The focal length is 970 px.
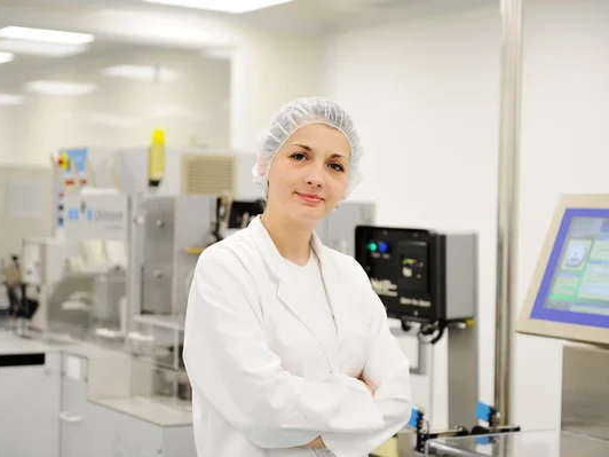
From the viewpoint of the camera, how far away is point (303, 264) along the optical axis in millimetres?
2065

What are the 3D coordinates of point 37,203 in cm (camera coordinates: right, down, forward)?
(-174, -16, 630)

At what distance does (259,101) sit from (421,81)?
1.20 m

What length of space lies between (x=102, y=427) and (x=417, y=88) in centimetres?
307

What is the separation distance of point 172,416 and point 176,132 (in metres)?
3.04

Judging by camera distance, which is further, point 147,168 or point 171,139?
point 171,139

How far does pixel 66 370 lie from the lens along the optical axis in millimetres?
4927

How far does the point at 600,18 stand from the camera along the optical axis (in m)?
5.08

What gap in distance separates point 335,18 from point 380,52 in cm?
45

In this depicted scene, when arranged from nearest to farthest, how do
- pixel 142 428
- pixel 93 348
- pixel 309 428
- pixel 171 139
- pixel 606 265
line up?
pixel 309 428, pixel 606 265, pixel 142 428, pixel 93 348, pixel 171 139

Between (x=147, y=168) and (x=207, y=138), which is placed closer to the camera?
(x=147, y=168)

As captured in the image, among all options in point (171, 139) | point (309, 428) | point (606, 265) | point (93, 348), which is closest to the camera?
point (309, 428)

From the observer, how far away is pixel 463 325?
11.9 feet

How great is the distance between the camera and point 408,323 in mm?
3865

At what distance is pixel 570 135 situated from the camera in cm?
524

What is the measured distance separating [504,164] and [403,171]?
2.98m

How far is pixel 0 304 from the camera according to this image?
18.7 ft

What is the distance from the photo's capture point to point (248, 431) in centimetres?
183

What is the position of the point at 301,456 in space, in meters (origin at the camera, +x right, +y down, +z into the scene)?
(-0.01, 0.45, 1.90)

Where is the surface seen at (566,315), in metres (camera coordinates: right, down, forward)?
(0.76, 0.25, 2.84)

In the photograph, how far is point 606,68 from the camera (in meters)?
5.05

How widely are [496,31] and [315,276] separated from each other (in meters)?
3.97

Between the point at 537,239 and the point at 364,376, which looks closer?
the point at 364,376
